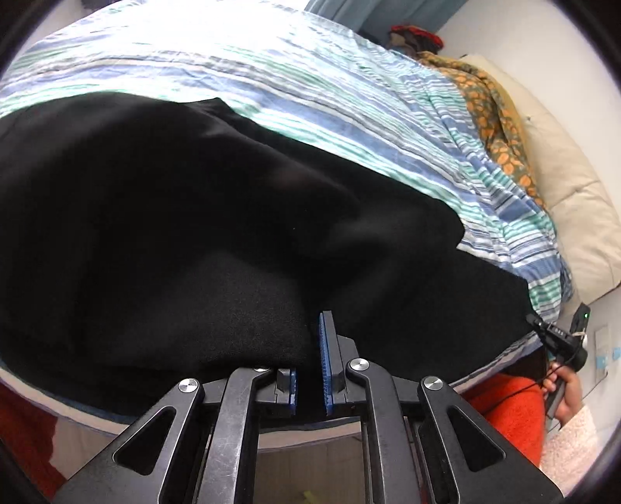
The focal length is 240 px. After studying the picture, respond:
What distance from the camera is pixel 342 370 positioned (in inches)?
3.08

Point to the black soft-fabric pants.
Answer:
(217,240)

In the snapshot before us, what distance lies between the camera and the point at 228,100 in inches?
9.96

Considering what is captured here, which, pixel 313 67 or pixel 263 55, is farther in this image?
pixel 313 67

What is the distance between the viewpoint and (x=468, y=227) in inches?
14.82

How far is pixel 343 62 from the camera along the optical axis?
1.945 ft

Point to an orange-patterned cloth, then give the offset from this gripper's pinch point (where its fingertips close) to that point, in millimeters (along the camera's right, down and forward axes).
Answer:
(489, 116), offset (807, -651, 553)

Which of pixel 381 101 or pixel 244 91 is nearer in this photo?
pixel 244 91

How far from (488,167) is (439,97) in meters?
0.38

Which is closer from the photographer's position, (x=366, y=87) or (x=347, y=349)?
(x=347, y=349)

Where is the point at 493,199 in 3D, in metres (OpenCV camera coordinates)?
(0.584, -0.177, 0.564)

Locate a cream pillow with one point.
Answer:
(575,202)

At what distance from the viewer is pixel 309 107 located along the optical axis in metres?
0.33

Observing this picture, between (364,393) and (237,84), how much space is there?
0.39m

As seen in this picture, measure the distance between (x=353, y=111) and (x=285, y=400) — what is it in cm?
46.6

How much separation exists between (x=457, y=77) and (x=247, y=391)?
136.7 centimetres

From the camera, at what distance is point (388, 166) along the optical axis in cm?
34.3

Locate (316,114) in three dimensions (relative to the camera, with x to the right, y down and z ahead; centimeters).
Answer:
(1.4, -22.2, 32.7)

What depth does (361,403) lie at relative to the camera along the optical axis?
6.5 centimetres

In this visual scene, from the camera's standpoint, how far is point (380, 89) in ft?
1.94
